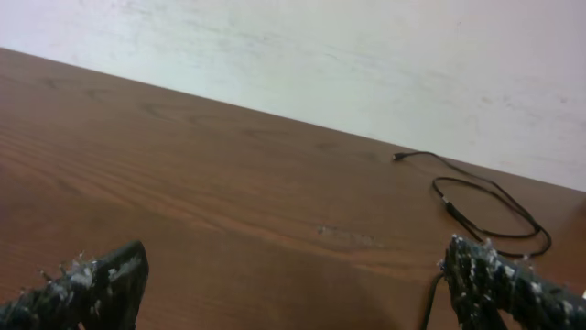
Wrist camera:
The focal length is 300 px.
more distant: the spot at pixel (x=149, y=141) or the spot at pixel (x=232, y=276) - the spot at pixel (x=149, y=141)
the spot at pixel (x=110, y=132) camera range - 45.2 cm
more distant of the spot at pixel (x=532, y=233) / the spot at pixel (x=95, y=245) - the spot at pixel (x=532, y=233)
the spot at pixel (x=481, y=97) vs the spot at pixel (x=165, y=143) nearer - the spot at pixel (x=165, y=143)
